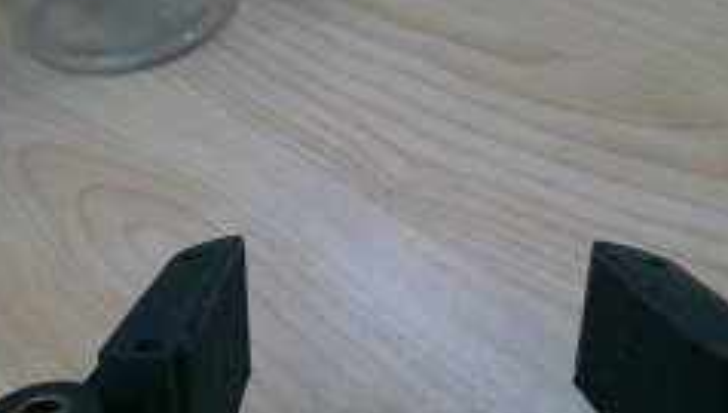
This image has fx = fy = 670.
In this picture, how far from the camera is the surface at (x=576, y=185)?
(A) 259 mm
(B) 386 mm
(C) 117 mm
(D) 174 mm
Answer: (D)
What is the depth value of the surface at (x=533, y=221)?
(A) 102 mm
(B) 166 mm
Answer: (B)
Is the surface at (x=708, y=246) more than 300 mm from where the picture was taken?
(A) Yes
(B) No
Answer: (B)
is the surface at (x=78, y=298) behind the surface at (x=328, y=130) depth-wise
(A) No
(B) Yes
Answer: (A)
